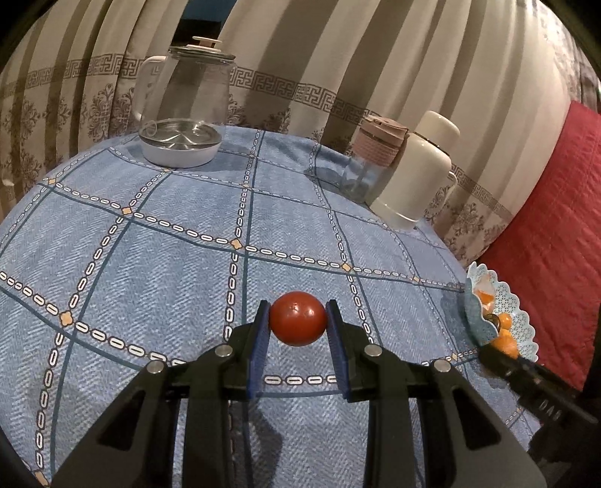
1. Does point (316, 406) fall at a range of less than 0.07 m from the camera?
no
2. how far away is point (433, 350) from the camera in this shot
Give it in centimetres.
~20.9 cm
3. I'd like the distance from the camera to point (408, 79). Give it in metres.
~0.420 m
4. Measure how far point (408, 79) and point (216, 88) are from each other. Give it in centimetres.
~46.7 cm
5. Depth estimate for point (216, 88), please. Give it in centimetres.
~28.1 cm
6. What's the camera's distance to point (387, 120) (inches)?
~14.4 in
